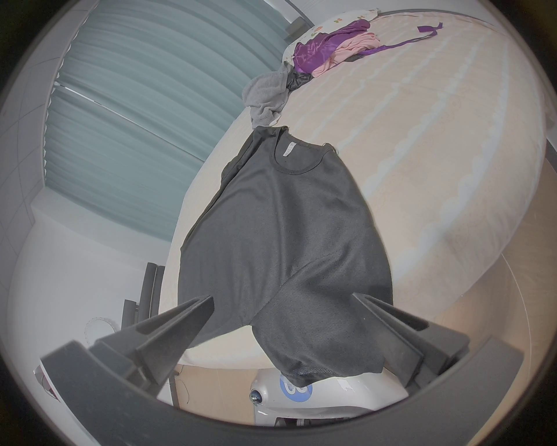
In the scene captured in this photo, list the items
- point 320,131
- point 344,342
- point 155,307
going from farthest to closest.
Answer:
point 155,307, point 320,131, point 344,342

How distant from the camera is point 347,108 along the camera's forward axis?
0.203m

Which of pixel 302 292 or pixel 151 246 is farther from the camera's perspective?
pixel 151 246

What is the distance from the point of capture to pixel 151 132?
1.125 meters

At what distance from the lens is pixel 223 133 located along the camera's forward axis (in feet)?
4.612

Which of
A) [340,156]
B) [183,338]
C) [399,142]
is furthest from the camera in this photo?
[340,156]

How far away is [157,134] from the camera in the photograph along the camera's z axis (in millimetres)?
1163

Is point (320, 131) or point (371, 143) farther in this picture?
point (320, 131)

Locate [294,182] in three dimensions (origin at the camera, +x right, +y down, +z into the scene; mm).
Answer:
(25, -62, 222)

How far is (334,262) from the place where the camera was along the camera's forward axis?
0.132 meters

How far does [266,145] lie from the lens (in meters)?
0.347

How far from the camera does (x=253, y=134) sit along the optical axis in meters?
0.377

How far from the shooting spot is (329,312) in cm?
11.7

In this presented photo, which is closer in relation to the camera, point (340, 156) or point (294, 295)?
point (294, 295)

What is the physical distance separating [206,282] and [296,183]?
29.0cm

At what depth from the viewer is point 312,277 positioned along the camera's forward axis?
14.2 centimetres

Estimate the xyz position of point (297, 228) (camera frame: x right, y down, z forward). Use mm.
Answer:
(24, 7, 182)

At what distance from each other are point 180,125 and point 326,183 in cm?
174.8

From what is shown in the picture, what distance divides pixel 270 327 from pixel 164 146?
6.317 feet

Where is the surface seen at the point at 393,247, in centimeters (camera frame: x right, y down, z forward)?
(9.8, 2.0, 10.7)

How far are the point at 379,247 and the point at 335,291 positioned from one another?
5.3cm

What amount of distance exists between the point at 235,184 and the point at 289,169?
198 millimetres

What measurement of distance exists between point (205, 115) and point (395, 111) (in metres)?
1.679
